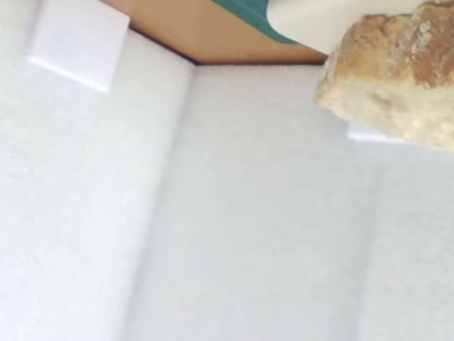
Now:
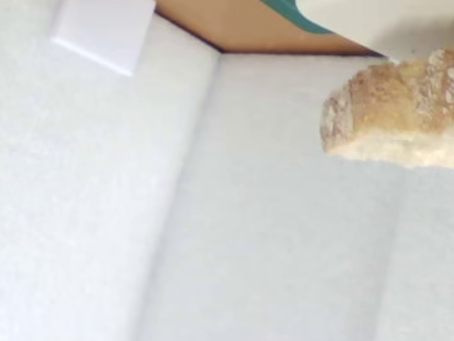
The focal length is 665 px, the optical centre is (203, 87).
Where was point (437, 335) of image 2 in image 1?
[416, 335]
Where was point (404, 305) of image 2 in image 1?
[384, 307]
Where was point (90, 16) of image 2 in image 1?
[65, 34]
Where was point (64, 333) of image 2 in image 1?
out of view
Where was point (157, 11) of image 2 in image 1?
[131, 26]
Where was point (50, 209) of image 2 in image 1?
[31, 228]
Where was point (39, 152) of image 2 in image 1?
[18, 172]
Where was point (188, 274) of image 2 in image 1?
[172, 286]
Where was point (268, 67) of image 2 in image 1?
[243, 78]
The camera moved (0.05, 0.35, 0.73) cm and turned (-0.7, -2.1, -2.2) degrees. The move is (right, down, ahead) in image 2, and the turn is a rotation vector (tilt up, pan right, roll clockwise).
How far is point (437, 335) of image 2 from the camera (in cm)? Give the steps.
Same point in image 1: (416, 335)
Lens distortion: small
Corrected for the turn = (416, 335) rotated by (0.7, 2.1, 2.2) degrees = (432, 337)
Disparity in x = 432 − 437 = -5 px, too small to triangulate
Depth by eye ≈ 40.1 cm
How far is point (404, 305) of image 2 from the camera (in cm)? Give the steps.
Same point in image 1: (384, 307)
Lens distortion: small
Corrected for the turn = (384, 307) rotated by (0.7, 2.1, 2.2) degrees = (401, 308)
Disparity in x = 401 − 404 = -3 px, too small to triangulate
Depth by eye ≈ 42.1 cm
